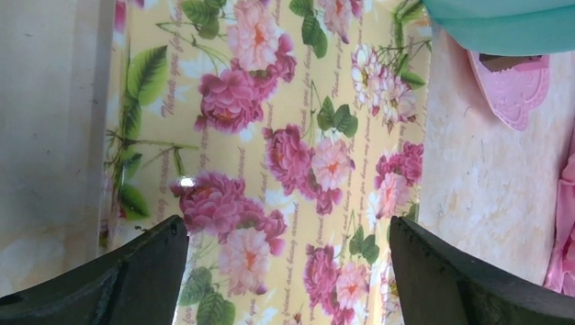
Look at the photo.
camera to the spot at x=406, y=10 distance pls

26.8 centimeters

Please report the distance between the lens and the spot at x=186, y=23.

16.6 centimeters

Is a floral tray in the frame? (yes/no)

yes

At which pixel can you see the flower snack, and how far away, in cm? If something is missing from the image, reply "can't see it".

can't see it

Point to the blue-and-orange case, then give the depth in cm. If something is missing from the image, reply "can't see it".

can't see it

